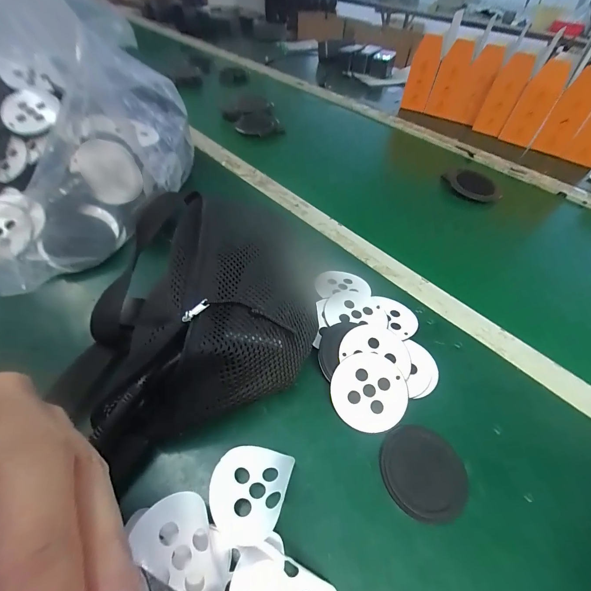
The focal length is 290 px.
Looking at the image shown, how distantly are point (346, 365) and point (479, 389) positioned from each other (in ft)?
0.420

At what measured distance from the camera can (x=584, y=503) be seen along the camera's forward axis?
0.690 feet

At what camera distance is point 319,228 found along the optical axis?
1.319 feet

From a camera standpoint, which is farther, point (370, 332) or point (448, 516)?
point (370, 332)

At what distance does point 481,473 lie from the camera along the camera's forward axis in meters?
0.218

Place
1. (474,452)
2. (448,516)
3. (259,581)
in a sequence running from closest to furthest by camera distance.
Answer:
(259,581), (448,516), (474,452)

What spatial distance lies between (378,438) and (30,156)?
0.500 metres

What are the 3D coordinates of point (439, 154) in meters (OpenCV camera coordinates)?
(0.348, -0.338, 0.705)

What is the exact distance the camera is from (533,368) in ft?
0.910

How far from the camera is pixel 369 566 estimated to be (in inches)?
7.09

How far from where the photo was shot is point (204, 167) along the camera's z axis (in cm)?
51.7

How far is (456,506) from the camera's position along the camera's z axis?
7.93 inches

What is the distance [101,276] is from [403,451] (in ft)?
1.117

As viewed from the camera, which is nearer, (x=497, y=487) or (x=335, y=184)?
(x=497, y=487)

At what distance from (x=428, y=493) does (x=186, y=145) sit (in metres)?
0.482

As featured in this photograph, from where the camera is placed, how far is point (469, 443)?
0.232 meters

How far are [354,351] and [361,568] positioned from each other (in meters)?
0.143

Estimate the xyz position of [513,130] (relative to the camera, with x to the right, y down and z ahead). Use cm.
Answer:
(45.7, -34.4, 61.4)

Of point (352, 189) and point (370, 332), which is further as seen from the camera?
point (352, 189)

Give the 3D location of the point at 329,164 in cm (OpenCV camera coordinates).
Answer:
(8.1, -30.5, 68.9)

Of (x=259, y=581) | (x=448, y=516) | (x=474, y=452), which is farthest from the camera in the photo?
(x=474, y=452)

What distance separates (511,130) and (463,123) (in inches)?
3.95

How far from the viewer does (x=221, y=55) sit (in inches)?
34.88
